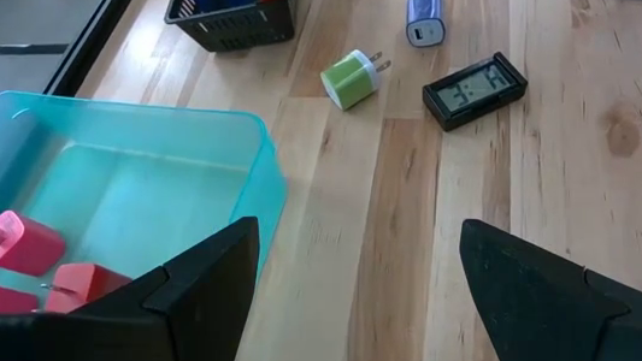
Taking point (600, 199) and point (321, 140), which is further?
point (321, 140)

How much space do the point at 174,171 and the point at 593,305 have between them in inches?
12.22

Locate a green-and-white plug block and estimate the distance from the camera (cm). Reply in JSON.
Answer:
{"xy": [351, 78], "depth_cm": 28.4}

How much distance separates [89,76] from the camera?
411 millimetres

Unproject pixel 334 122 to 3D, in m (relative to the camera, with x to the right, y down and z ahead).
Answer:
(0.010, -0.046, 0.304)

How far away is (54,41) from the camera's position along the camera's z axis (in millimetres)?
2316

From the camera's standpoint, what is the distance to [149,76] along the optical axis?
1.268 ft

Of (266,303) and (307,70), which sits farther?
(307,70)

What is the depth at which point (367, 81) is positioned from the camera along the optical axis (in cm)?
28.8

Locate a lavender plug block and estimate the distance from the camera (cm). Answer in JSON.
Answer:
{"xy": [424, 16], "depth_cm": 29.2}

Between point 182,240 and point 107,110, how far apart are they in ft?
0.371

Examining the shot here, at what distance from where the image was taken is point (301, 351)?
232mm

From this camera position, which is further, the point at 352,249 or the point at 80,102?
the point at 80,102

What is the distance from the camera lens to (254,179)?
231 mm

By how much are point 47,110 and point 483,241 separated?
1.197ft

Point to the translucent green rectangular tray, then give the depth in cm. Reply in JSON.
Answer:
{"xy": [241, 147], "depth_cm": 28.0}

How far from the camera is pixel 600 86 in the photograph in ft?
0.854

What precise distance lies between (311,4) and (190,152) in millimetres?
187

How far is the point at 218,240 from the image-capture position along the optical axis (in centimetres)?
9.0

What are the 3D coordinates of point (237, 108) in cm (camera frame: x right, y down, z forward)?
(-7.1, -6.2, 33.7)
